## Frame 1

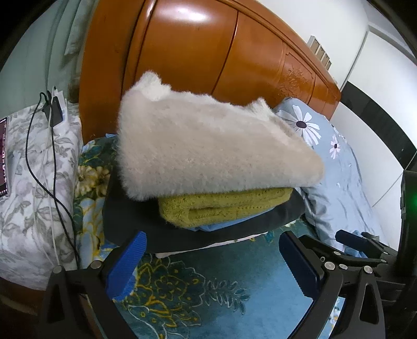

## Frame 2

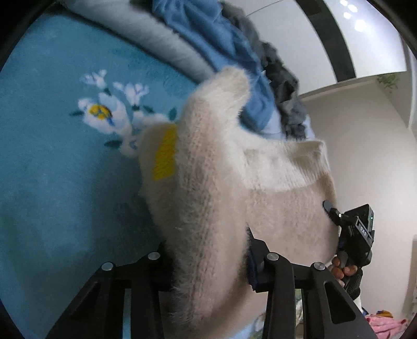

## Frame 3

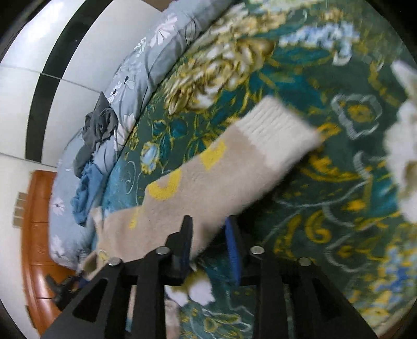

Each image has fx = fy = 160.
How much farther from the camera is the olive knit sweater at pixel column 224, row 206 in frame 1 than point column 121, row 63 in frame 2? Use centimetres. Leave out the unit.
10.7
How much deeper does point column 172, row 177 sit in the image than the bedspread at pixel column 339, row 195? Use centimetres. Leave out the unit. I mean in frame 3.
8.5
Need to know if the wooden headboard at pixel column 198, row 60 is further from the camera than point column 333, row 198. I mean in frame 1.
no
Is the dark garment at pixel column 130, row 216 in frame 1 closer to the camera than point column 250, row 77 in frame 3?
no
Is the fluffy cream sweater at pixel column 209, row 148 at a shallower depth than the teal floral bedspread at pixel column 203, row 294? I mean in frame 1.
yes
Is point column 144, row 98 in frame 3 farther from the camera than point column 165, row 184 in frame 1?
yes
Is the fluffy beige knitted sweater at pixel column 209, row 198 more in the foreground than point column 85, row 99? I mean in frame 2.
yes
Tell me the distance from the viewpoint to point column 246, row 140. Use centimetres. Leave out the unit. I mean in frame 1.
20.3
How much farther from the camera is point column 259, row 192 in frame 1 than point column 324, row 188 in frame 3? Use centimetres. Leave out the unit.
17.0
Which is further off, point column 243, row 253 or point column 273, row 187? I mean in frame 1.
point column 243, row 253
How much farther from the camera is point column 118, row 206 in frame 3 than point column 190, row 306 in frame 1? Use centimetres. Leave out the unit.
11.9
